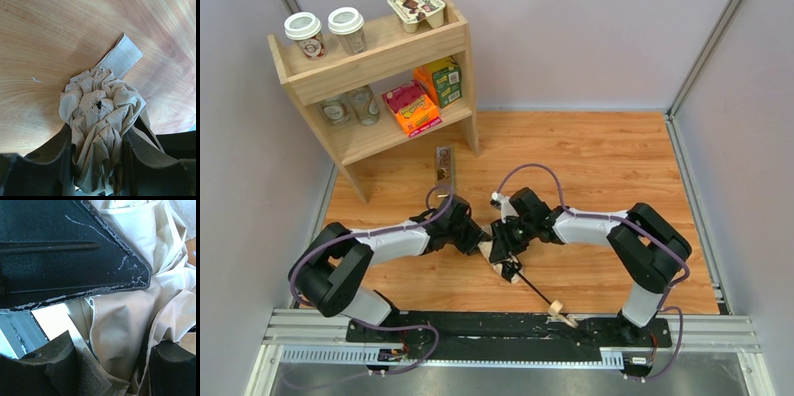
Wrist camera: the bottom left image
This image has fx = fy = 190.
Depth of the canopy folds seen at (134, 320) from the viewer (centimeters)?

Around 9.7 centimeters.

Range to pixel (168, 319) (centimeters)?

Around 10.2 centimeters.

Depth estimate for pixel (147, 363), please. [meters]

Around 0.084 meters.

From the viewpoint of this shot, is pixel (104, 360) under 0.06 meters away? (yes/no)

No.

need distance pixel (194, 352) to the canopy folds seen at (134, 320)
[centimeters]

Around 6.5 centimeters.

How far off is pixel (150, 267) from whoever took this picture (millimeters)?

Around 99 millimeters.

